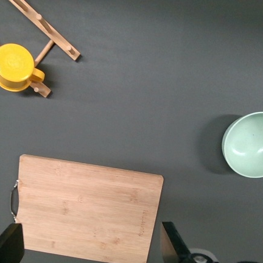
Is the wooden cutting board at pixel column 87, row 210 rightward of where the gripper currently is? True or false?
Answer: False.
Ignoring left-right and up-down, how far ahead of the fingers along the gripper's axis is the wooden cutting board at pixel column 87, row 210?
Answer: 15.0 in.
